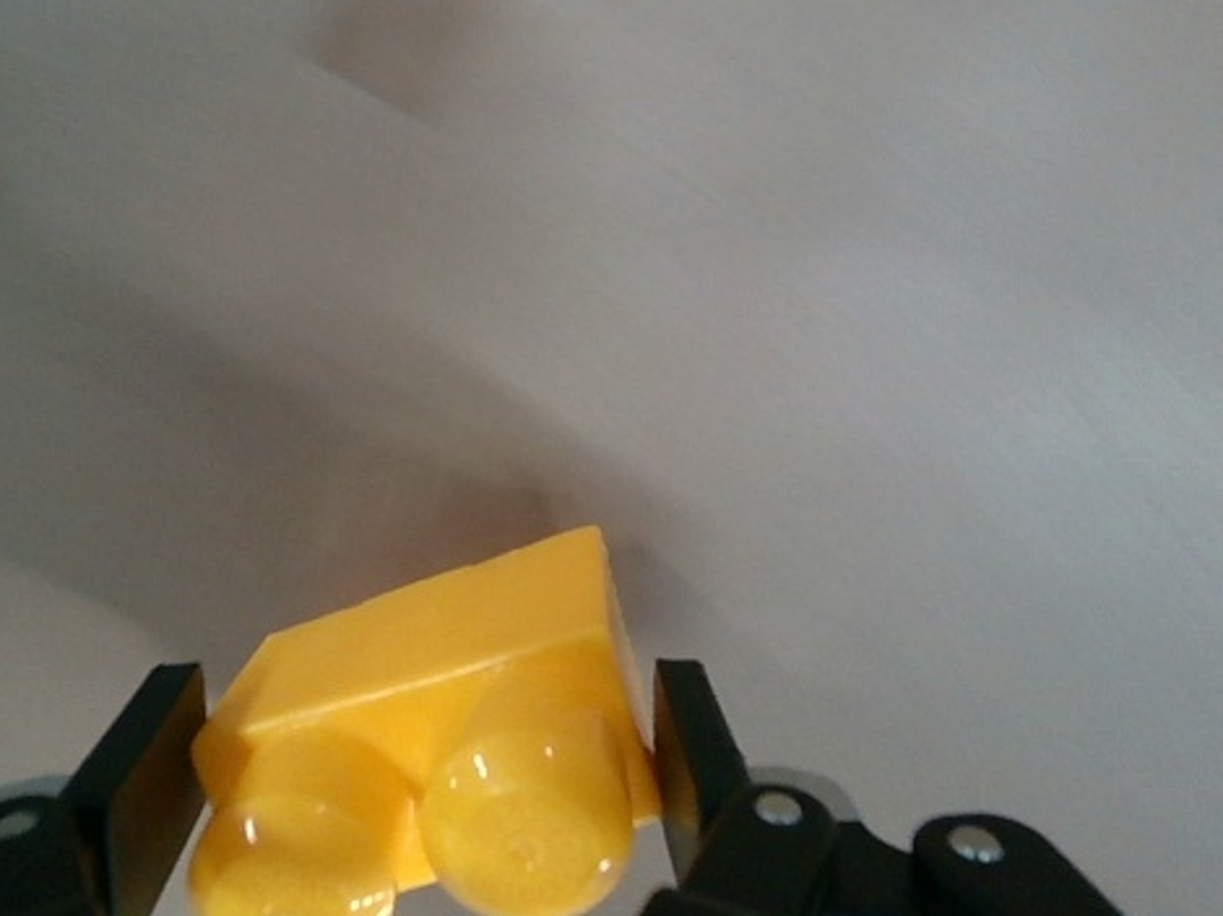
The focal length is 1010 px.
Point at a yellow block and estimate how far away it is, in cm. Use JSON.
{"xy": [430, 732], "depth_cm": 13.9}
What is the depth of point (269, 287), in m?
0.184
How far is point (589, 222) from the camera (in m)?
0.182
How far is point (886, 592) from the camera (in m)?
0.194
